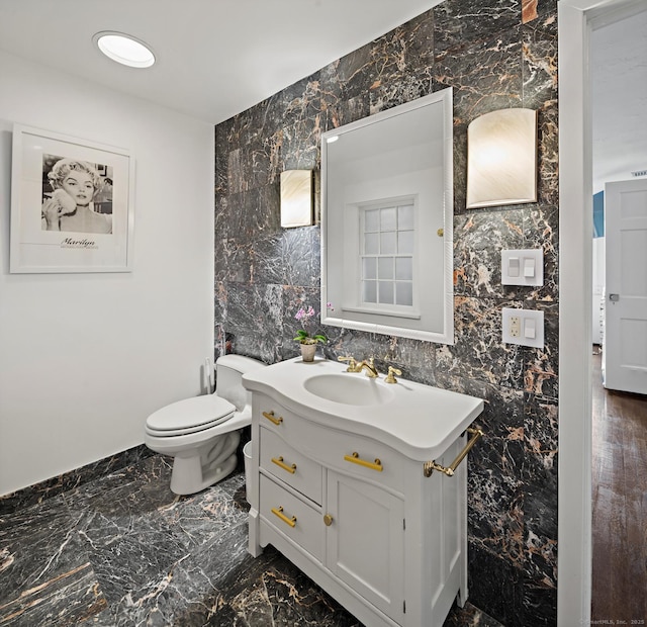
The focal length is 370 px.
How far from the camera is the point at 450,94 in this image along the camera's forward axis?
1.49 m

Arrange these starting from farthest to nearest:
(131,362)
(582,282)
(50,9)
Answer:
1. (131,362)
2. (50,9)
3. (582,282)

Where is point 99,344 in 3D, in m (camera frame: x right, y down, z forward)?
(-1.40, 0.19, 2.29)

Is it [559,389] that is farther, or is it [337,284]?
[337,284]

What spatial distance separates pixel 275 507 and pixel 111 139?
231 centimetres

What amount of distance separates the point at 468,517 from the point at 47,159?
2723 mm

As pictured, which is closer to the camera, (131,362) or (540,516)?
(540,516)

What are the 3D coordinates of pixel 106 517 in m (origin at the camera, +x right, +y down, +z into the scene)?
(-1.16, 1.09, 1.97)

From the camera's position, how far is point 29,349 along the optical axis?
2035 mm

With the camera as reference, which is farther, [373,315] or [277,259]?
[277,259]

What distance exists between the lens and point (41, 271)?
2031 mm

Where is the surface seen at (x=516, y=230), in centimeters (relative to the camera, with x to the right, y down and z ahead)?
(70, -30, 134)

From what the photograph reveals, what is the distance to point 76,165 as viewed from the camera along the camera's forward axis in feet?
6.95

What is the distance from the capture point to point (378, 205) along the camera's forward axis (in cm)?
176

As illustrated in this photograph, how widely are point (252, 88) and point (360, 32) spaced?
2.61 feet

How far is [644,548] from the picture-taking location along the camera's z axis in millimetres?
1727

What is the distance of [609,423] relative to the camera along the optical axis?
10.0ft

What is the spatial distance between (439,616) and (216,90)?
280 centimetres

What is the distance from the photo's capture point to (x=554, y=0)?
4.08ft

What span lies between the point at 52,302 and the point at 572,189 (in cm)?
255

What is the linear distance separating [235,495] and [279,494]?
2.41ft

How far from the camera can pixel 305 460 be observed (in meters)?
1.46

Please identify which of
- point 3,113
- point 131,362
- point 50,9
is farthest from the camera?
point 131,362
